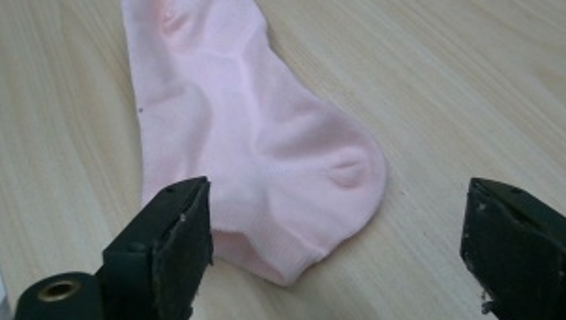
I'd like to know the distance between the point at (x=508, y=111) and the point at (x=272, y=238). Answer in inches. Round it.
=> That's roughly 5in.
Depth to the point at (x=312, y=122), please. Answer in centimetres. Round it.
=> It's about 19cm away.
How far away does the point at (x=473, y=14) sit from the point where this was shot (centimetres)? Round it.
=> The camera is 21cm from the point at (x=473, y=14).
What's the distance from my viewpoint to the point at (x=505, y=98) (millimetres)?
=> Estimated at 184mm.
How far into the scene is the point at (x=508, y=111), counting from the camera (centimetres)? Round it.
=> 18cm or so.
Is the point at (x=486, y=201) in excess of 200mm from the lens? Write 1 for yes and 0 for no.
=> 0
